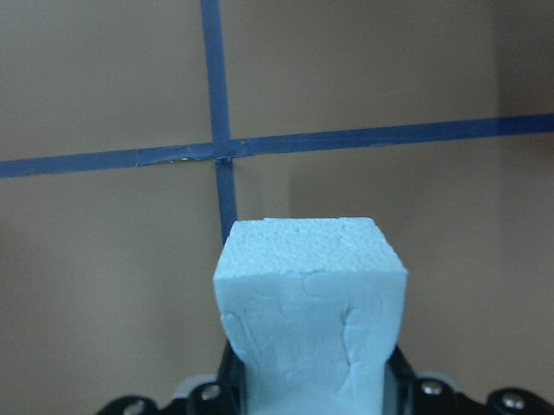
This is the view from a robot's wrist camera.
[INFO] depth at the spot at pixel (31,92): 229 millimetres
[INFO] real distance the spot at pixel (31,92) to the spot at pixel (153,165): 82 millimetres
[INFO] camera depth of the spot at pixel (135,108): 226 millimetres
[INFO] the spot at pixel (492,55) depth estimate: 210 millimetres
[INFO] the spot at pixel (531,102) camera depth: 212 millimetres
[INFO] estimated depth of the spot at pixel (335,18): 213 millimetres
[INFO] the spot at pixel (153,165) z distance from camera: 230 millimetres
